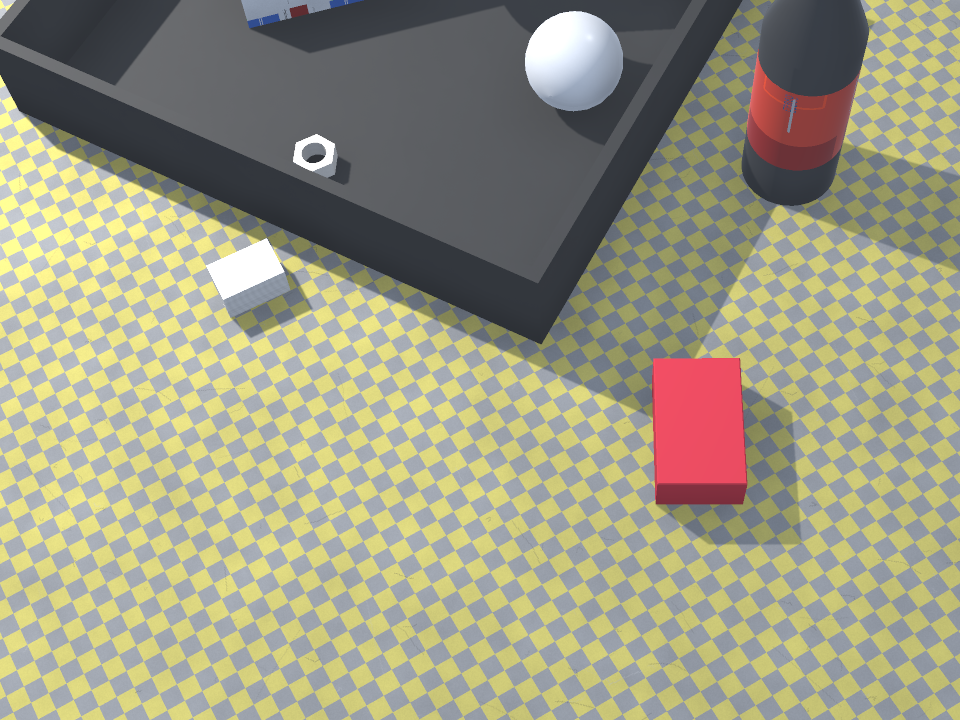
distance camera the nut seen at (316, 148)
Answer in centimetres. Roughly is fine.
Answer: roughly 105 centimeters
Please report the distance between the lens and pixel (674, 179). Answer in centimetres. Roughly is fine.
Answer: roughly 103 centimeters
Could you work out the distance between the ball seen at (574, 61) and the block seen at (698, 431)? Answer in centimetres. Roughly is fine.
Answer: roughly 25 centimeters
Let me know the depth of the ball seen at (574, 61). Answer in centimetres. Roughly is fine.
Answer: roughly 101 centimeters
